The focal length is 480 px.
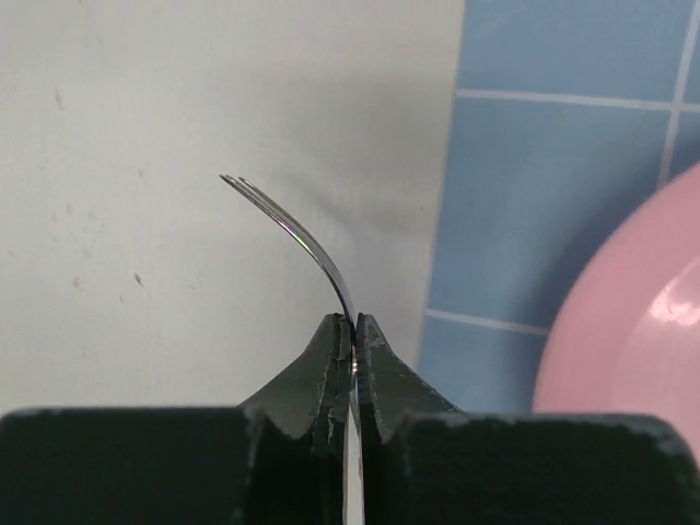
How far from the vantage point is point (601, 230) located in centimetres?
16.6

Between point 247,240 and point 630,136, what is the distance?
15.1cm

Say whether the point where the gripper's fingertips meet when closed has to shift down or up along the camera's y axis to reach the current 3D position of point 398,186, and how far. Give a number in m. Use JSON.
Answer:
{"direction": "up", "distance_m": 0.049}

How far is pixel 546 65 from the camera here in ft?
0.543

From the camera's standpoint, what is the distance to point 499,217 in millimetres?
176

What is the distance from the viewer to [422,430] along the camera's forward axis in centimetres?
3.3

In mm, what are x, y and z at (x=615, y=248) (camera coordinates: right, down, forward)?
(80, -4, 141)

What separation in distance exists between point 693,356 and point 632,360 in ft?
0.065

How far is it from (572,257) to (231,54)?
15.8 cm

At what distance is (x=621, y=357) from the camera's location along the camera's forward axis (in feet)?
0.525

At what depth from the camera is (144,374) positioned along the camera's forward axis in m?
0.226

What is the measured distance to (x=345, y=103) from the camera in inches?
7.40

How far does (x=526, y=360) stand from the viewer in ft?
0.582

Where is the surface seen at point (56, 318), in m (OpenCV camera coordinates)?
(-0.146, 0.028, 0.237)

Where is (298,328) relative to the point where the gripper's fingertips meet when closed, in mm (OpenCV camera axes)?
(-24, 8, 54)

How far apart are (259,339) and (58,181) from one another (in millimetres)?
125

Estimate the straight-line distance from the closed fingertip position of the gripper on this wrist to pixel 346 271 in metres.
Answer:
0.048

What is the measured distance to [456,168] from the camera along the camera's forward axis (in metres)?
0.179

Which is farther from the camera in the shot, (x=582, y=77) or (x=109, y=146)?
(x=109, y=146)

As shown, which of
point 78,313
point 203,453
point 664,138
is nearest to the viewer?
point 203,453

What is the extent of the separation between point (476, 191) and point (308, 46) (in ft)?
0.289

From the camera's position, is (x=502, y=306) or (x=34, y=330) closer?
(x=502, y=306)

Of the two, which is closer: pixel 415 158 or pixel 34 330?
pixel 415 158

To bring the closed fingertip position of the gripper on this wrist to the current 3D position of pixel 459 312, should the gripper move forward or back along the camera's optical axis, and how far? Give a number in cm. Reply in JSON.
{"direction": "forward", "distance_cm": 3.4}

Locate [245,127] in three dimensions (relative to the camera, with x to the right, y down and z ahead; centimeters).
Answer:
(-4.4, -5.7, 20.0)

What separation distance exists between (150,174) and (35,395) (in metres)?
0.134

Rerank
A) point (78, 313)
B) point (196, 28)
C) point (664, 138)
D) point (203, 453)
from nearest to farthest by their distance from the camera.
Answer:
point (203, 453), point (664, 138), point (196, 28), point (78, 313)
